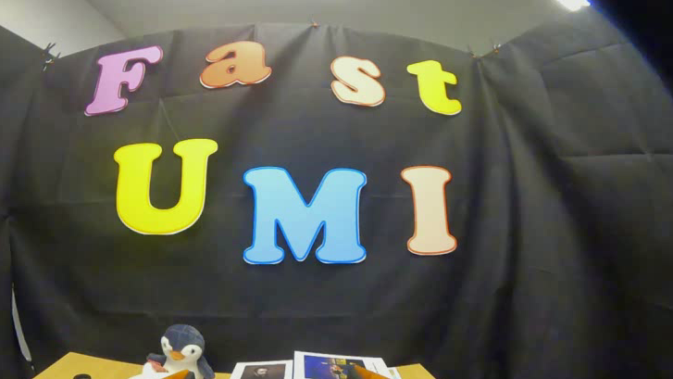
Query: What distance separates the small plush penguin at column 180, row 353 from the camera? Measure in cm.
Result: 50.4cm
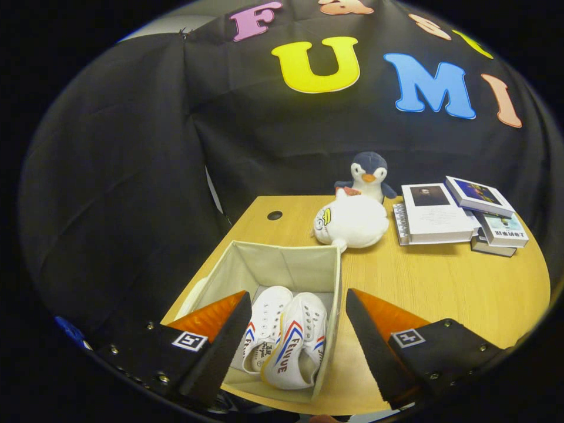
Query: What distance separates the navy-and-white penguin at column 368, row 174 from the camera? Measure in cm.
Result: 47.6cm
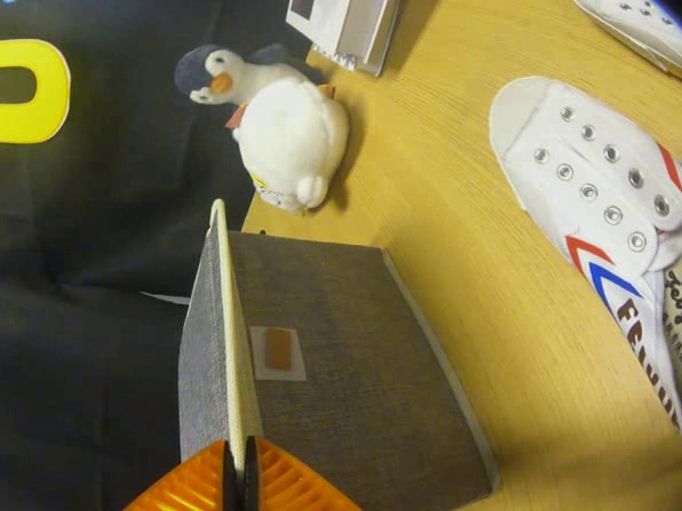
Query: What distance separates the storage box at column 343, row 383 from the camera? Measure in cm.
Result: 21.7cm
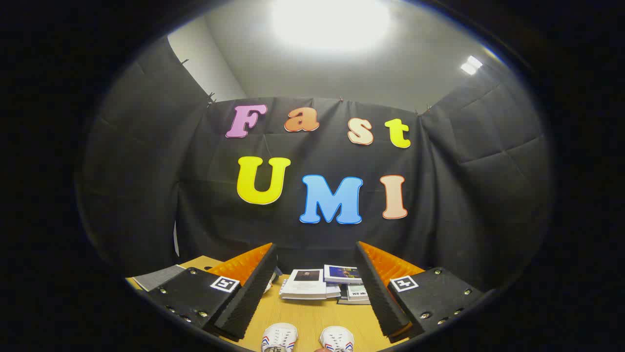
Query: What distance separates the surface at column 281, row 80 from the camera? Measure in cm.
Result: 201.2cm
